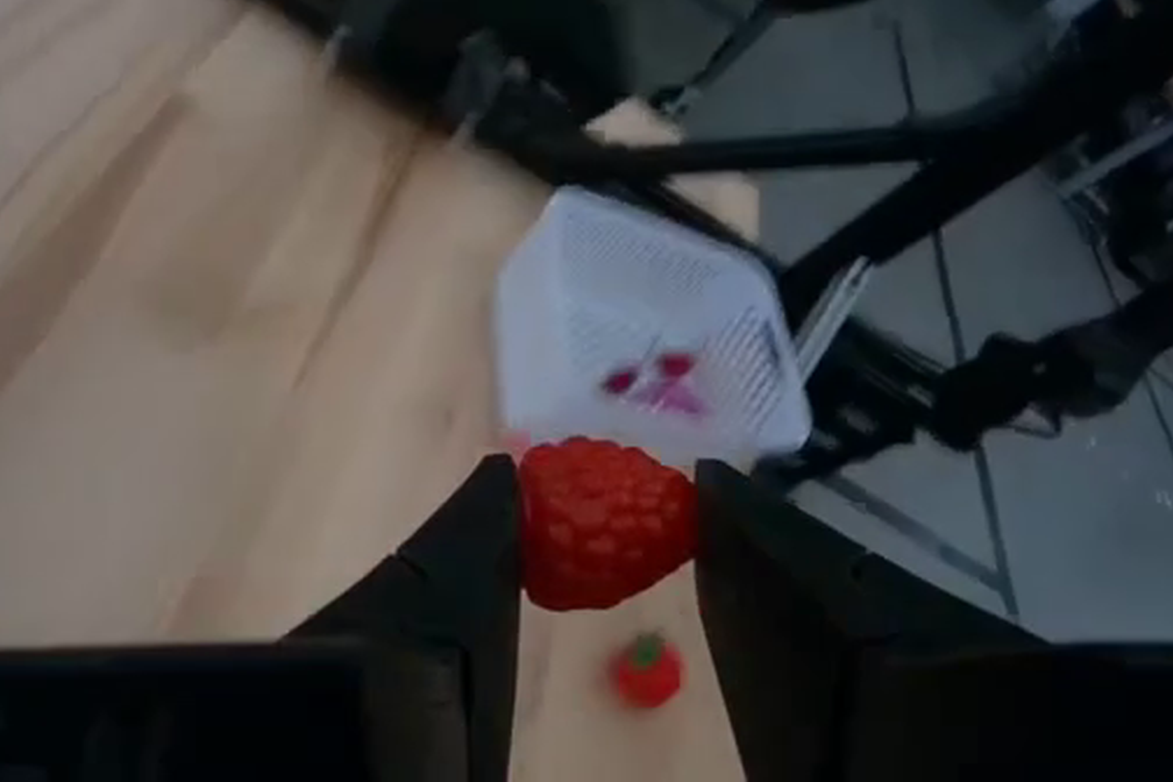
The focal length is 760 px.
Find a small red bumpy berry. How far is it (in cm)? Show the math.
Location: (606, 522)
Edges: (605, 441), (612, 607)
Apparent size = sqrt((612 - 605)^2 + (607 - 441)^2) = 166 px
Physical size: about 2.2 cm
Distance = focal length * physical size / apparent size = 760 * 2.2 / 166 = 10.1 cm
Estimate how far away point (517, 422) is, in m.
0.451
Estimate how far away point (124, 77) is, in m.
0.441
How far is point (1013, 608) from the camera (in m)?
2.198
